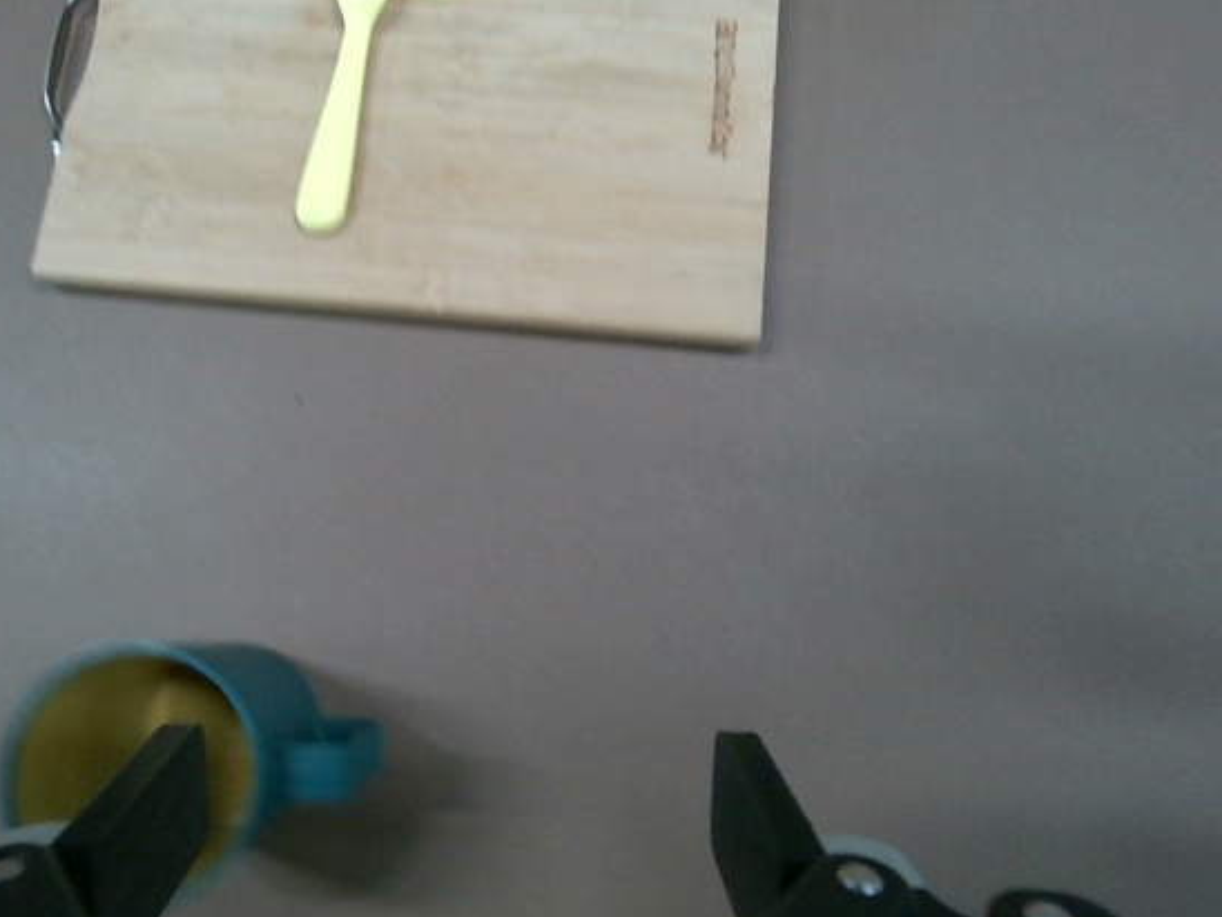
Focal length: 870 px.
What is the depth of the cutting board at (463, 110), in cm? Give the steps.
Real size ~ 32.1 cm
Edges: (81, 90), (769, 127)
Size in pixels = sqrt((769 - 81)**2 + (127 - 90)**2) = 689 px
Depth = focal length * real size / size in pixels = 870 * 32.1 / 689 = 40.5 cm
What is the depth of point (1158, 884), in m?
0.337
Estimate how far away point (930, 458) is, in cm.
37.3
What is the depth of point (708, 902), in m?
0.341
